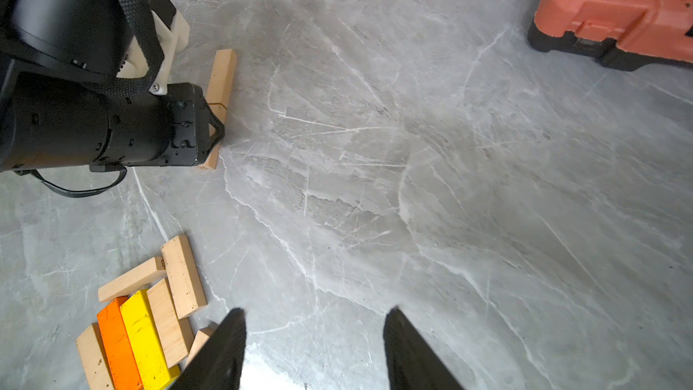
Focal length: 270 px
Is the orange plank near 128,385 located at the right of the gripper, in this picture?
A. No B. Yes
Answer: A
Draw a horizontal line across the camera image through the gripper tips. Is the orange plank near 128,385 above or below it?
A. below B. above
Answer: A
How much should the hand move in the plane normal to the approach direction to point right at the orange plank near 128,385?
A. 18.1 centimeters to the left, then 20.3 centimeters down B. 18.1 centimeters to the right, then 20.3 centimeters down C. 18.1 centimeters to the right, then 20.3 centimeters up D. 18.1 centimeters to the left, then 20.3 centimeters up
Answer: A
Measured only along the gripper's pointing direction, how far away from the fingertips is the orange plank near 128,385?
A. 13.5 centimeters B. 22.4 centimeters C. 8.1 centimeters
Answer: C
